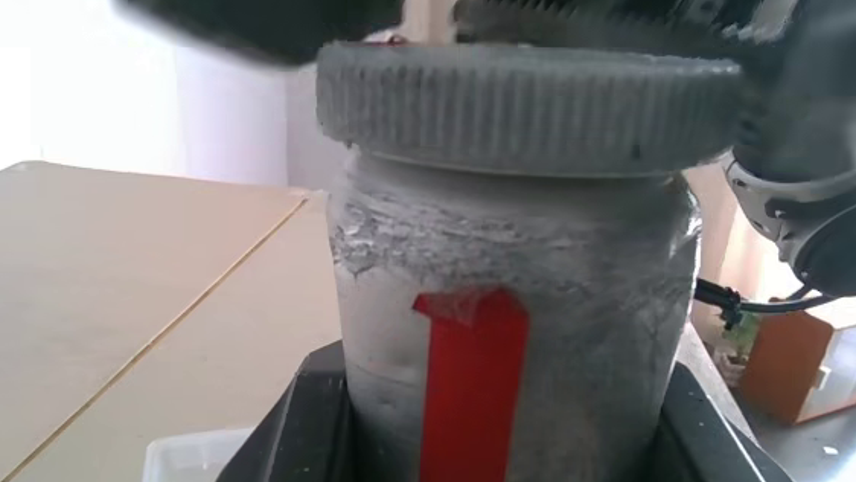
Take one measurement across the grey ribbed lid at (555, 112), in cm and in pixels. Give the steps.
Physical size ≈ 4.3 cm
Endpoints: (316, 99), (738, 123)
Size in the image = √((738 - 316)² + (123 - 99)²) = 423 px
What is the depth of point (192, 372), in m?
0.378
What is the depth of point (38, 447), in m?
0.307
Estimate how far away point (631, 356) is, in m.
0.063
